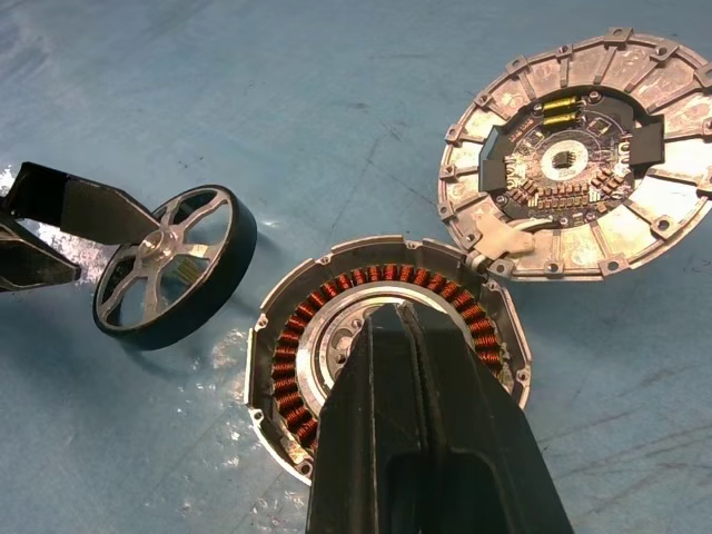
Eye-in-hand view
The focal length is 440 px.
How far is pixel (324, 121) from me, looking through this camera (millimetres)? That's 285 millimetres.
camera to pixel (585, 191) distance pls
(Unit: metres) Its depth is about 0.149 metres.
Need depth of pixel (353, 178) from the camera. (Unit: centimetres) It's about 24.9 centimetres away.
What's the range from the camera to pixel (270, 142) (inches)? Approximately 11.1 inches.
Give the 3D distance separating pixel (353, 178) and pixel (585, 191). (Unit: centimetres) That's roughly 12.9 centimetres.
